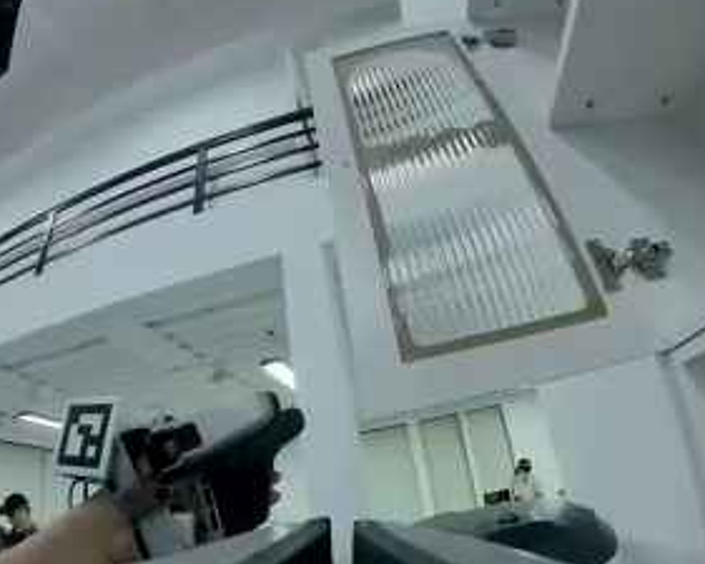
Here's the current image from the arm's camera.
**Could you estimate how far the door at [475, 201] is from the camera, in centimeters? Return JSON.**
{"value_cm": 43.6}

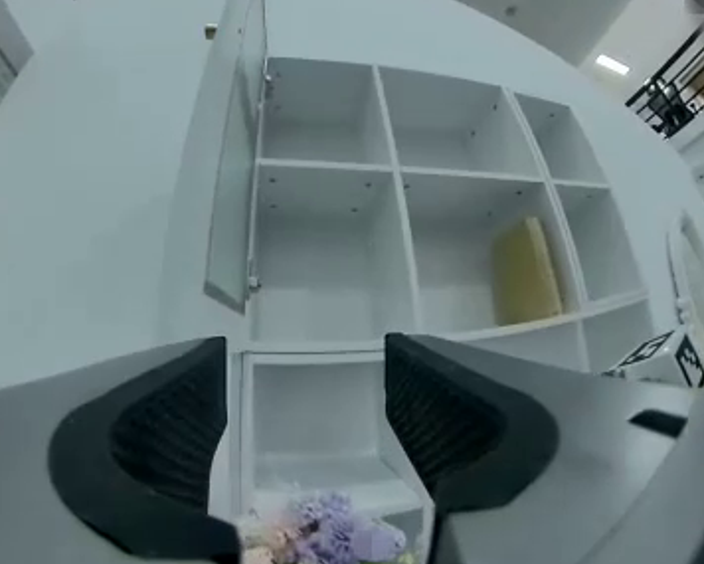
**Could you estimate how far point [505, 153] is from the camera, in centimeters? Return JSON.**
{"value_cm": 77.1}

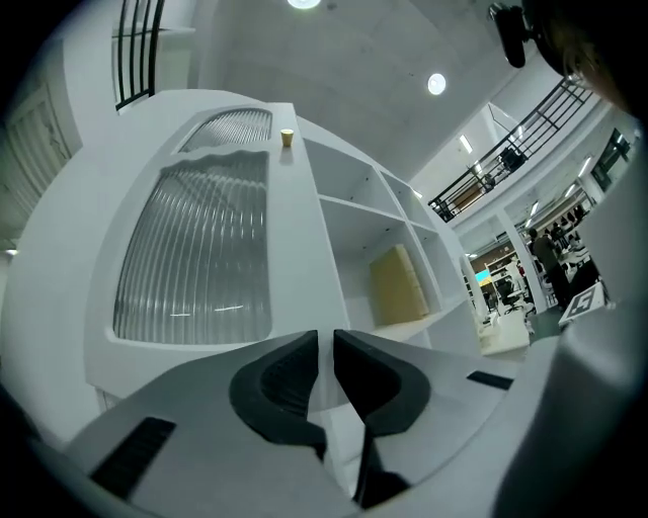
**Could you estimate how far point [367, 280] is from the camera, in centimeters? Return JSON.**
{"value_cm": 61.1}

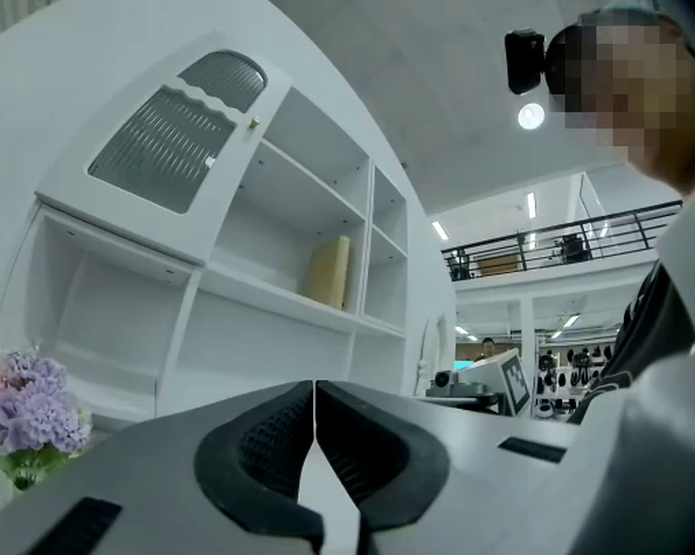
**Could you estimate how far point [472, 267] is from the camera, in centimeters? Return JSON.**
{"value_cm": 468.8}

